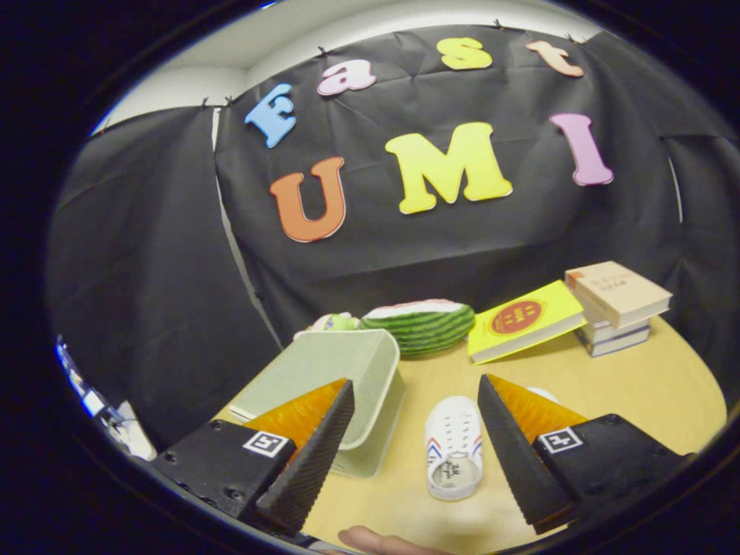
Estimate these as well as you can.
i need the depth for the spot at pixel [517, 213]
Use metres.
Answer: About 0.629 metres
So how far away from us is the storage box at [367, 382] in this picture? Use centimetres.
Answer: About 34.0 centimetres
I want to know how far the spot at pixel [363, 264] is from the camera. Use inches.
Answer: About 34.0 inches
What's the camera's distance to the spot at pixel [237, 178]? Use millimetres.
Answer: About 952 millimetres
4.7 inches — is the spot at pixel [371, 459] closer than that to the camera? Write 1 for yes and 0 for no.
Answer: 0
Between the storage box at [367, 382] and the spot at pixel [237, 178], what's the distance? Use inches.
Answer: About 44.4 inches
